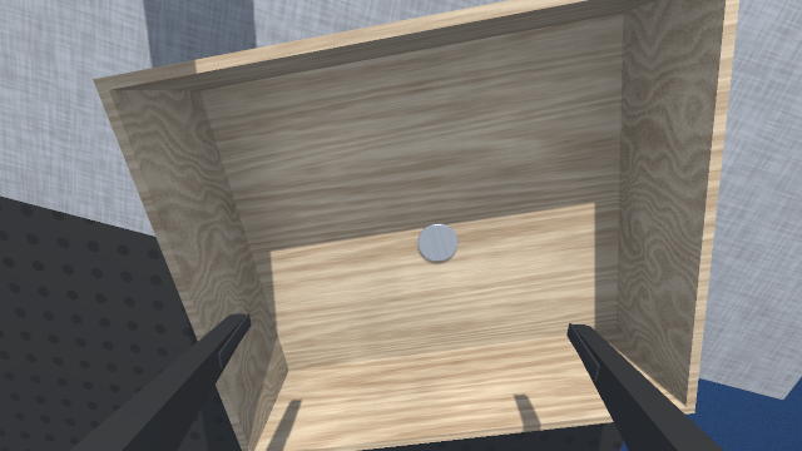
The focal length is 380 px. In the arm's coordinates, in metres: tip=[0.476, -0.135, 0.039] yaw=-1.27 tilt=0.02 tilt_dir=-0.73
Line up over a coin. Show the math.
Coin: pixel (437, 242)
Where the gripper would land: (407, 235)
Offset right in the picture: about 0.017 m
Offset up in the picture: about -0.003 m
Picture right, in the arm's axes = (cos(yaw), sin(yaw)) = (cos(-1.27), sin(-1.27)) = (0.296, -0.955)
Picture up, in the arm's axes = (-sin(yaw), cos(yaw)) = (0.955, 0.296)
Move = offset right * picture right + offset up * picture up = 0.017 * (0.296, -0.955) + (-0.003) * (0.955, 0.296) = (0.002, -0.017) m
Target = tip + move = (0.476, -0.135) + (0.002, -0.017) = (0.478, -0.152) m
Length of the move = sqrt(0.002^2 + (-0.017)^2) = 0.017 m
Lined up before the move (within 0.02 m)? 0.017 < 0.02, so yes
